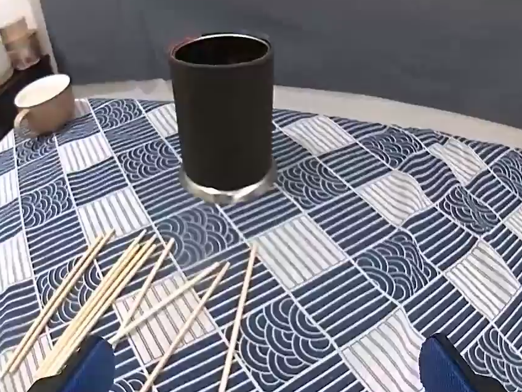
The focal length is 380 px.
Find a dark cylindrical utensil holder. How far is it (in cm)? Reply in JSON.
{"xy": [220, 74], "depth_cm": 32.0}
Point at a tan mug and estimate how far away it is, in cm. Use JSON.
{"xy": [45, 105], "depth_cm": 48.8}
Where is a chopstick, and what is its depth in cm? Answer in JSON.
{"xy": [244, 294], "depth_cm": 34.6}
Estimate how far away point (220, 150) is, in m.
0.384
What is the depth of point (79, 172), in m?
0.468
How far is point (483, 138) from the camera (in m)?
0.529
